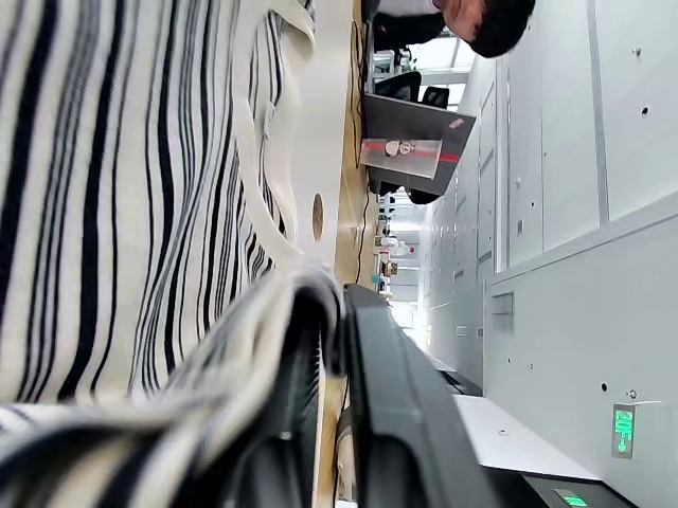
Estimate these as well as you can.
In this picture, how far from the camera is point (123, 447)? Report lengths in centimetres. Leave out the unit. Answer: 6.9
Estimate the distance between the camera and point (86, 124). Report lengths in centimetres. Leave out the unit. Answer: 9.7
Tell me the distance from the camera to point (168, 228). Report lengths in centimetres. Leave out the unit. Answer: 12.4
Depth to point (143, 277), please. Report lengths in centimetres. Leave out the unit. Answer: 11.6
Which of these two is further from the camera: point (42, 250), point (142, 485)? Answer: point (42, 250)
Judging from the image, how far is point (143, 277) from point (168, 228)? Report lengths in centimetres. Leave out the unit. Answer: 2.1
Between point (123, 447) and point (42, 250), how far is it? Report lengths in centimetres. Leave out the unit. Answer: 6.0
